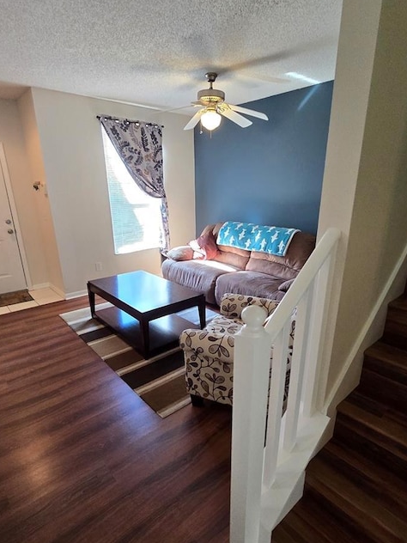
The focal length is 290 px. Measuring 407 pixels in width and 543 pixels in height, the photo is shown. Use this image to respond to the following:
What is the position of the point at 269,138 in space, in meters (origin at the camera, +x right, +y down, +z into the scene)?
(0.90, -1.77, 3.97)

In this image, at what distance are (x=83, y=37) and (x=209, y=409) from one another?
2.86 m

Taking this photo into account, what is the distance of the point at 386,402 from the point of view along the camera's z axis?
1267mm

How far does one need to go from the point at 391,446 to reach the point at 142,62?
332 centimetres

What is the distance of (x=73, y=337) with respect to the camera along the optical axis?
305cm

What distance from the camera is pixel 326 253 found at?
3.43 feet

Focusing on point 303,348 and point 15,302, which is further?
point 15,302

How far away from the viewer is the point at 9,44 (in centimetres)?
238

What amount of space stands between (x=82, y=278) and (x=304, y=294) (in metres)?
3.78

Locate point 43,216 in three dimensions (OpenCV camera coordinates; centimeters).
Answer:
(-219, -73, 412)

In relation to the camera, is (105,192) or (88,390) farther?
(105,192)

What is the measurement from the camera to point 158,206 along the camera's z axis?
4.80 metres

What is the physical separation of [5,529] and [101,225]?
3.49 metres

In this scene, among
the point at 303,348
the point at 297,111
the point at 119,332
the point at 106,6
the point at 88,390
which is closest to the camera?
the point at 303,348

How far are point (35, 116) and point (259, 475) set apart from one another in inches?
164

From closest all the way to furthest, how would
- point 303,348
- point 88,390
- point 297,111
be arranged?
point 303,348
point 88,390
point 297,111

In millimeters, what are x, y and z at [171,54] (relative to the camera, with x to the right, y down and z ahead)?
(-263, -1820, 2561)

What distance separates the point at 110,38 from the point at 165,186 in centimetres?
257

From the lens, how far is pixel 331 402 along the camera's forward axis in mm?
1245

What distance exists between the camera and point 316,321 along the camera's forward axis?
1.17 meters

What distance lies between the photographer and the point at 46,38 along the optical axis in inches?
89.4

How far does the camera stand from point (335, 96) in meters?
1.02
